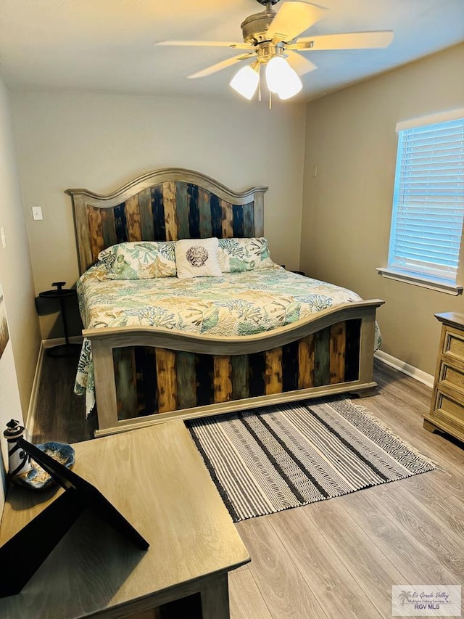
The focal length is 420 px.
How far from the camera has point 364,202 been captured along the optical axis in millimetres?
3635

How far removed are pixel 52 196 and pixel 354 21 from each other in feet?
9.15

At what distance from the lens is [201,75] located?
3096mm

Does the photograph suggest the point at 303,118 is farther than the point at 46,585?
Yes

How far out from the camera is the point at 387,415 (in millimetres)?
2725

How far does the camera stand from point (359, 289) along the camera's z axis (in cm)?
383

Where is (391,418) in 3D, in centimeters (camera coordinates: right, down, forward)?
(102, 70, 269)

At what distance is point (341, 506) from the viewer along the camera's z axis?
1942 millimetres

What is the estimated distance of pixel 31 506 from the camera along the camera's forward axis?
1.03m

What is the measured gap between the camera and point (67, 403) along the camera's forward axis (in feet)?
9.68

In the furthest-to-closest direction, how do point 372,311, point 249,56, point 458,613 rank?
point 372,311
point 249,56
point 458,613

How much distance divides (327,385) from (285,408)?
0.34 metres

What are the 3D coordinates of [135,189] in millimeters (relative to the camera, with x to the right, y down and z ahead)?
(-903, -1117, 3924)

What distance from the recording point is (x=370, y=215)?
3.58 metres

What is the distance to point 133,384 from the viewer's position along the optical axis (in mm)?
2449

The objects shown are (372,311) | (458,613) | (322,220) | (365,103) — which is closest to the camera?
(458,613)

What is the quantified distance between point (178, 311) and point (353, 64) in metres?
2.17

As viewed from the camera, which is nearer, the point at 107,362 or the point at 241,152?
the point at 107,362

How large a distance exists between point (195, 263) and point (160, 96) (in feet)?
5.26

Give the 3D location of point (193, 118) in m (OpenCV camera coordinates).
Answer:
(-0.37, -1.82, 4.02)

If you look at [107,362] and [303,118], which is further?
[303,118]

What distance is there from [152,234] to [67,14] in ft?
6.87

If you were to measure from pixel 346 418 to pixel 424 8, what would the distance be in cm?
228
